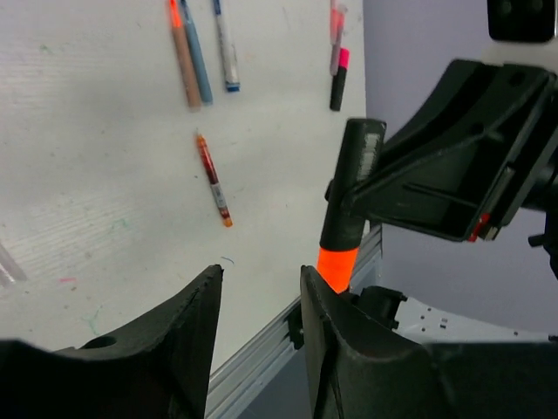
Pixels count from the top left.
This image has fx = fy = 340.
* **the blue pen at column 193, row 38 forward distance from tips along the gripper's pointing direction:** 10.9 inches
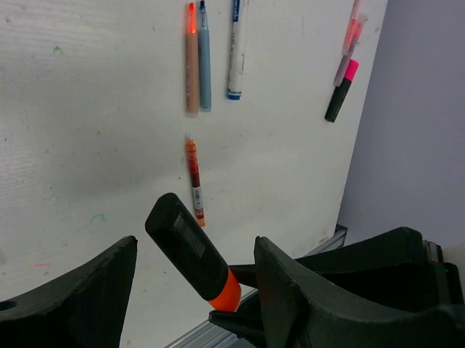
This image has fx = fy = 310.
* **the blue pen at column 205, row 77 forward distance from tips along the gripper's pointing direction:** 8.4 inches
